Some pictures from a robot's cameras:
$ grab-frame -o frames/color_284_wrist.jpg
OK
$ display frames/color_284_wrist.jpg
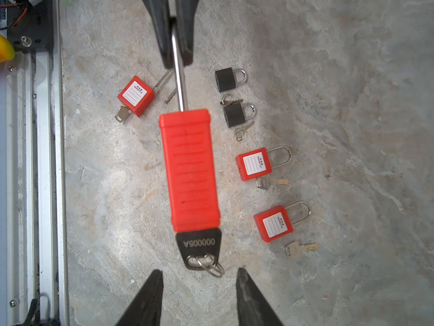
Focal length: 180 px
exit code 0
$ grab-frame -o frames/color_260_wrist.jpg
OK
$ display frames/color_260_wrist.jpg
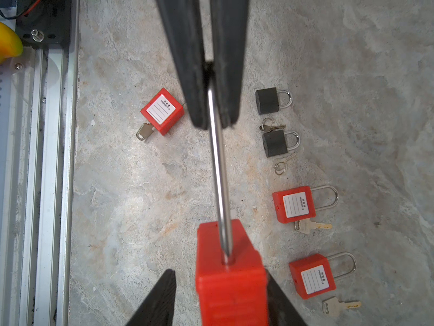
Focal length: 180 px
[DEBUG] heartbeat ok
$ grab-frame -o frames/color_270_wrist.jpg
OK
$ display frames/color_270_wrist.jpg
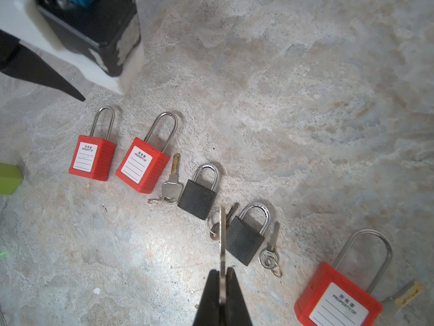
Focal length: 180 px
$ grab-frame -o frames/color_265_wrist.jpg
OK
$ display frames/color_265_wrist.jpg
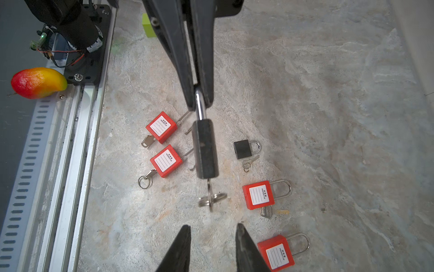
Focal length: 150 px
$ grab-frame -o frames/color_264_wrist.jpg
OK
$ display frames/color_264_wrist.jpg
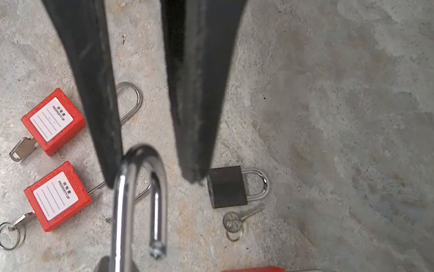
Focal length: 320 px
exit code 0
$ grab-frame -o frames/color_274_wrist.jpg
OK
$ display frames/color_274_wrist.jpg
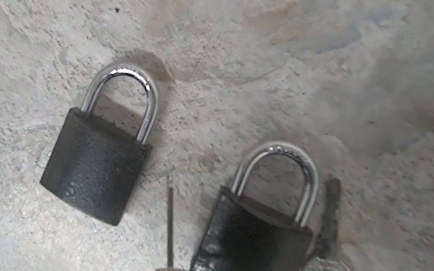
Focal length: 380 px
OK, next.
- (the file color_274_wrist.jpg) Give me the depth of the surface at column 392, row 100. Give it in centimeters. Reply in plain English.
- It's 13.5 cm away.
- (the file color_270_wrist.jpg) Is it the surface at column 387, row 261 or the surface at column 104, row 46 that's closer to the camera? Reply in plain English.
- Going with the surface at column 104, row 46.
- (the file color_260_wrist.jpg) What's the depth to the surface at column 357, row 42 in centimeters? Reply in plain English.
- 29.5 cm or so.
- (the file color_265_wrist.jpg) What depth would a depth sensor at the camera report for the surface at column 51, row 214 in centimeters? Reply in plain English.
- Looks like 26.9 cm.
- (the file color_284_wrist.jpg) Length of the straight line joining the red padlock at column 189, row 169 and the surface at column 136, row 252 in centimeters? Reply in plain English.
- The distance is about 25.4 cm.
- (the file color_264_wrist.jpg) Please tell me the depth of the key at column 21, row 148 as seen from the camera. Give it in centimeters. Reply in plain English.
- Roughly 24.9 cm from the viewpoint.
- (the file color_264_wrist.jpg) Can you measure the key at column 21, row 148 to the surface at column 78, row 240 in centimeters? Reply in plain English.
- About 9.2 cm.
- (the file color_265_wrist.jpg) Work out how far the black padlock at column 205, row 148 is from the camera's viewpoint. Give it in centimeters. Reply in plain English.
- It's 7.6 cm away.
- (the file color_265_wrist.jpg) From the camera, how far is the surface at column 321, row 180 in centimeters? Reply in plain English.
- It's roughly 29.6 cm from the lens.
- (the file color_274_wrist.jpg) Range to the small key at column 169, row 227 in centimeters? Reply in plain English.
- Maybe 14.2 cm.
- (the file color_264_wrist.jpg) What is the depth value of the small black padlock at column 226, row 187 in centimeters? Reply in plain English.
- Approximately 29.4 cm.
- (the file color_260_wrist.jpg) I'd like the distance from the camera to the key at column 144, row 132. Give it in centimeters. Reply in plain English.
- Maybe 25.4 cm.
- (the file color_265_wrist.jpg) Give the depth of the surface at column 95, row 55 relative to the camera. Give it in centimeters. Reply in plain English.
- Looks like 33.7 cm.
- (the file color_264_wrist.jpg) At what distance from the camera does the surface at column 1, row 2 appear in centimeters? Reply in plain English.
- Depth: 28.7 cm.
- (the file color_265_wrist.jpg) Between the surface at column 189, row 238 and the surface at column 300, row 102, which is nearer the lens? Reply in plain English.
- Pretty sure it's the surface at column 189, row 238.
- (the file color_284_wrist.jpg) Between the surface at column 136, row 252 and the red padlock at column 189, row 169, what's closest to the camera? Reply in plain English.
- The red padlock at column 189, row 169 is closer to the camera.
